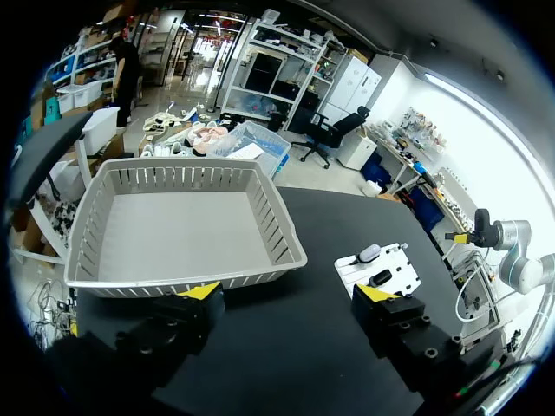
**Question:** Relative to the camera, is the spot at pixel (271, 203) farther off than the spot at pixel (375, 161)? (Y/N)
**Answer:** N

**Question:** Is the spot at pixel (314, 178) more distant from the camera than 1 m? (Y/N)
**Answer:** Y

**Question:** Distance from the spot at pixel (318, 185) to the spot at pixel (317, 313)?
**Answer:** About 1.99 m apart.

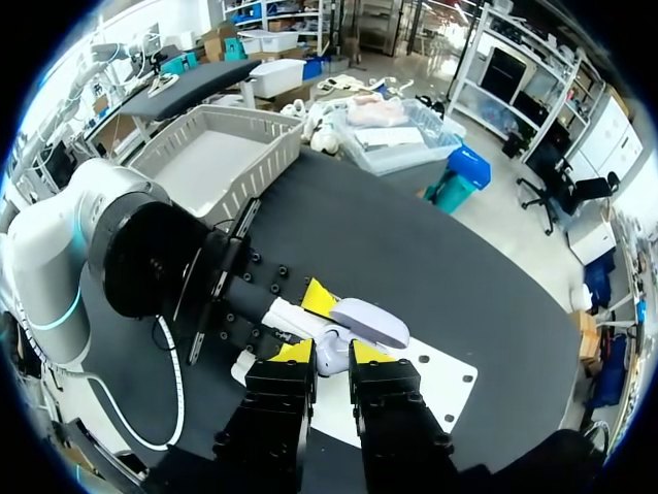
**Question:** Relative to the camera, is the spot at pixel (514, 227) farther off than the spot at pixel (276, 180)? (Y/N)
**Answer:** Y

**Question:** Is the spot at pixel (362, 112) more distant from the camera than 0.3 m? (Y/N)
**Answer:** Y

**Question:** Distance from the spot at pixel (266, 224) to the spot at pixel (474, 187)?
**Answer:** About 1.19 m apart.

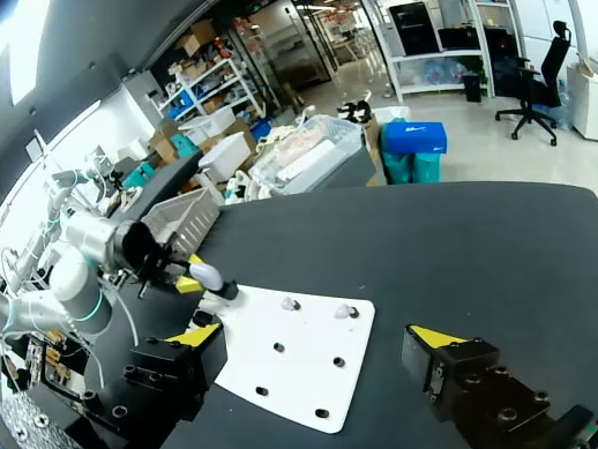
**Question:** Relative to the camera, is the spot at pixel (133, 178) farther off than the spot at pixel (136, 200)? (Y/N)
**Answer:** Y

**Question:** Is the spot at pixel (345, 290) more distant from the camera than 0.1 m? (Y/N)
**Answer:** Y

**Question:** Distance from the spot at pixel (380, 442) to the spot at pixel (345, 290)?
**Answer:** About 0.19 m apart.

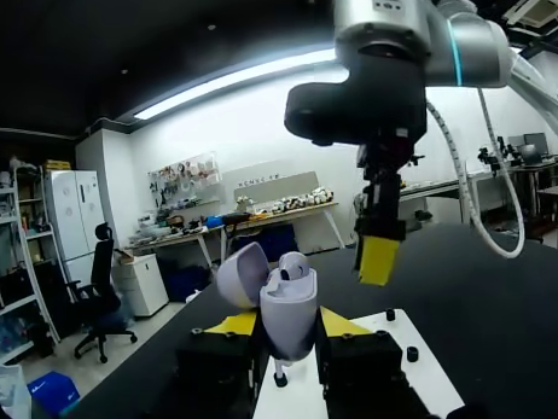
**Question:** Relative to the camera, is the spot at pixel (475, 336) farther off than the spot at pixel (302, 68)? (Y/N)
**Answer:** N

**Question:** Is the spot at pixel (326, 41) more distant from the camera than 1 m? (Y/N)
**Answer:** Y

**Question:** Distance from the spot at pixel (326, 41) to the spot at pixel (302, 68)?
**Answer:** About 0.52 m apart.

